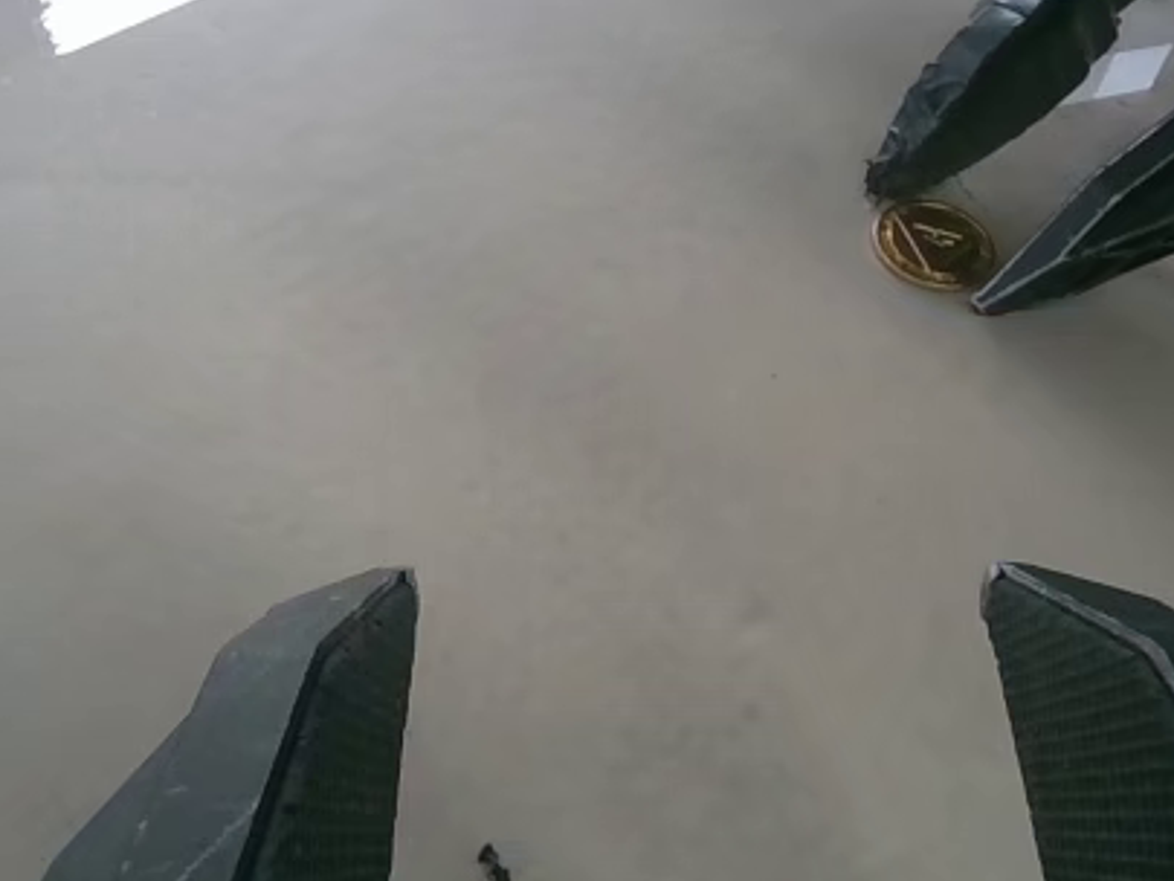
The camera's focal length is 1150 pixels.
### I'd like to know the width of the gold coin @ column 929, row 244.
2.2 centimeters

